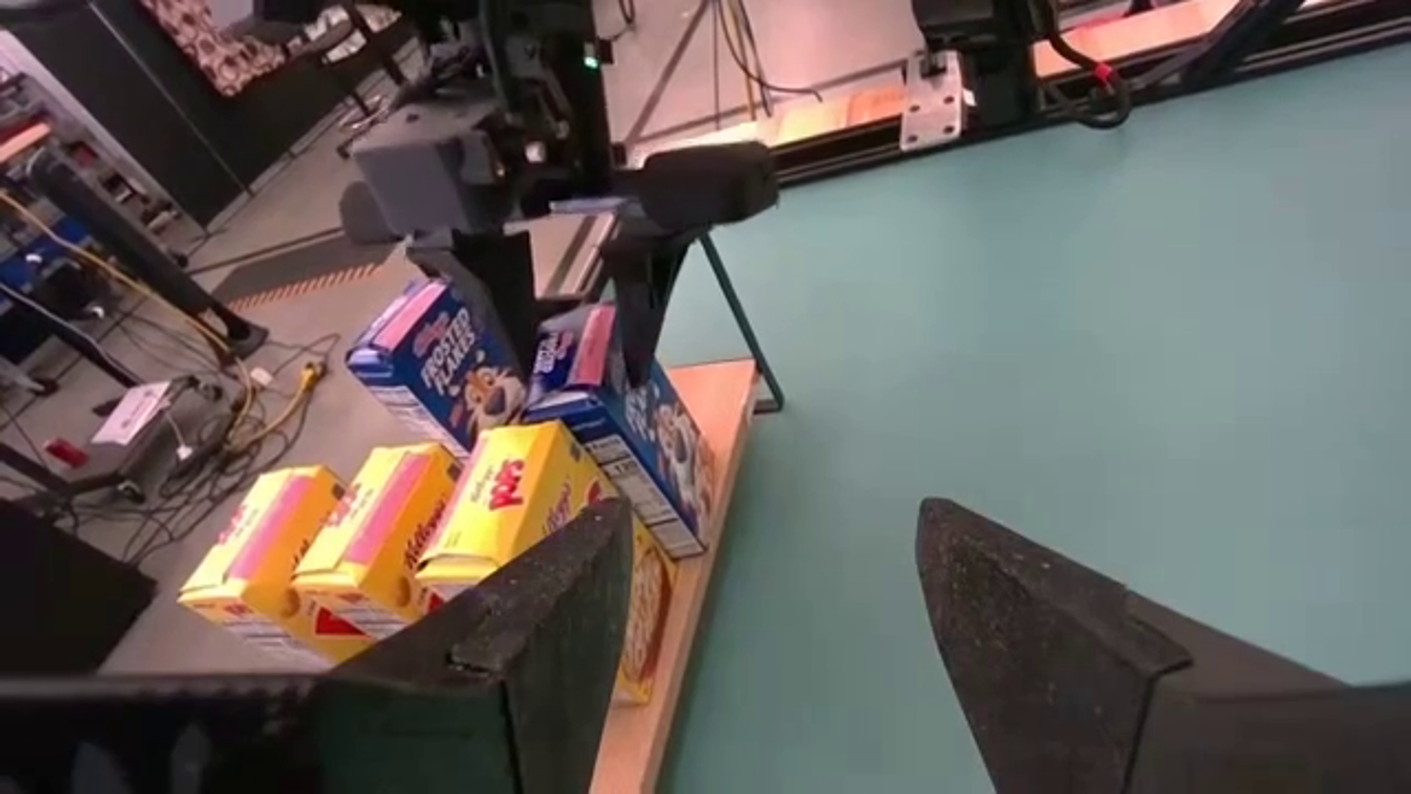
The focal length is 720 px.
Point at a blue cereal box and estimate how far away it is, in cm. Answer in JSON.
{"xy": [629, 422], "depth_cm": 31.4}
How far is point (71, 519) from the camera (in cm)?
266.3
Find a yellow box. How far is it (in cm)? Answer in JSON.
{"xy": [532, 481], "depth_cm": 27.1}
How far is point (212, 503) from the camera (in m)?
2.432
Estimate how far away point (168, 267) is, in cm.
300.1
